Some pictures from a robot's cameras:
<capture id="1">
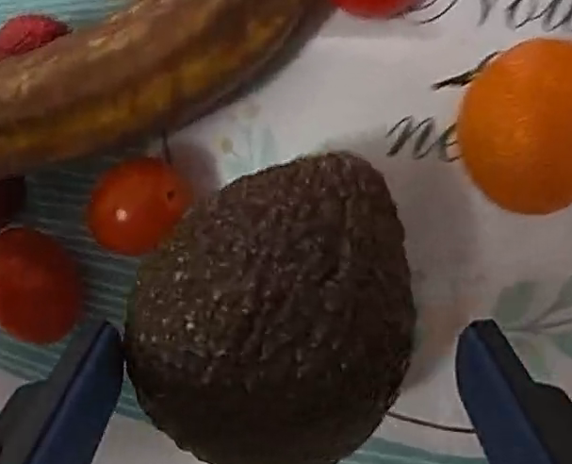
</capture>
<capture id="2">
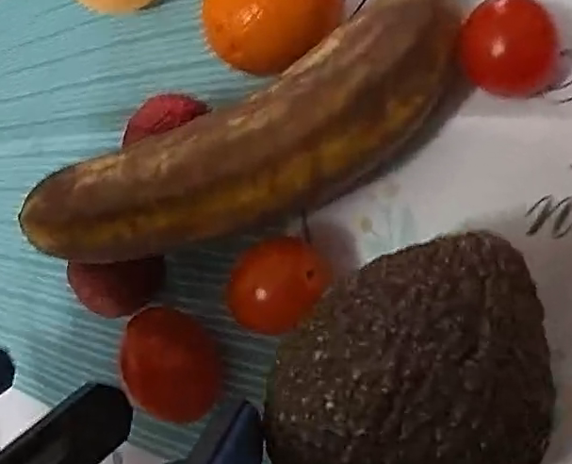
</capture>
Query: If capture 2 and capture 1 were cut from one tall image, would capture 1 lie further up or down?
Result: down
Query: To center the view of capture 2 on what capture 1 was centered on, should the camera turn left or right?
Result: right
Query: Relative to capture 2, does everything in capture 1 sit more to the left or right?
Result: left
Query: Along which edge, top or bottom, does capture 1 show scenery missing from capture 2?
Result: bottom
